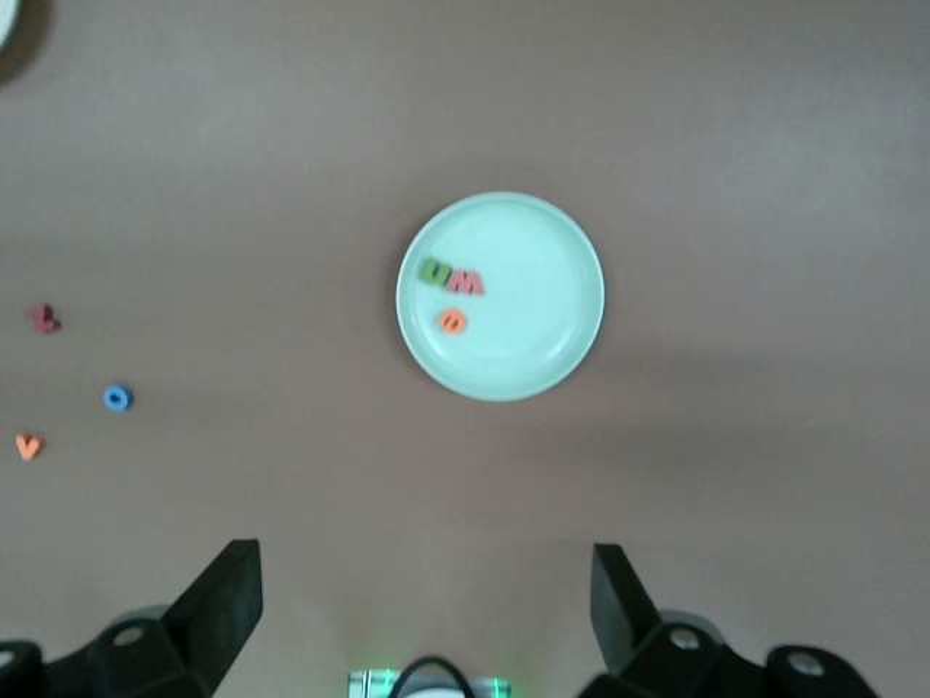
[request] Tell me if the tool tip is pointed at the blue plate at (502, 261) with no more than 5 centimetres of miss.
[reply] Nope.
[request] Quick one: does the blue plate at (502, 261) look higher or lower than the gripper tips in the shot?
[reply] Higher.
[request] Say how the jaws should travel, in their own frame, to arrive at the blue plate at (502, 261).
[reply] 4.7 centimetres right, 10.2 centimetres up, 39.8 centimetres forward.
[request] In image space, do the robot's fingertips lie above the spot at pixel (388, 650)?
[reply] Yep.
